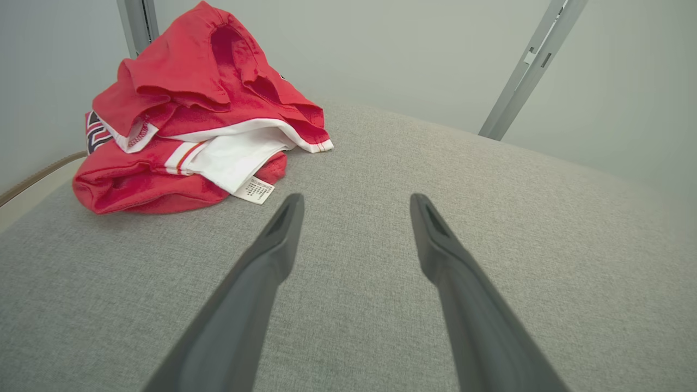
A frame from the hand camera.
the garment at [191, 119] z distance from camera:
24 cm
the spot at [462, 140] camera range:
43 cm
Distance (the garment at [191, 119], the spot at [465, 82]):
68 cm
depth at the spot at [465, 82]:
70 cm
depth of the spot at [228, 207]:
23 cm
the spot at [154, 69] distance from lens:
22 cm
